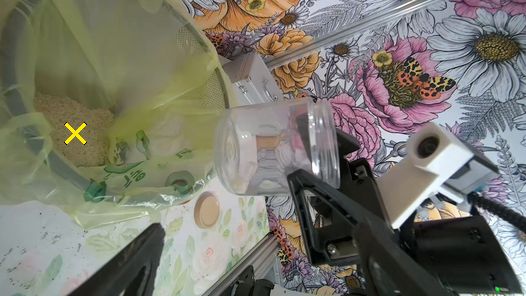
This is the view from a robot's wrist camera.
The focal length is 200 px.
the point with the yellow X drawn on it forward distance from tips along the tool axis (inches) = 9
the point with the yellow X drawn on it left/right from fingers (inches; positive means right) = -12
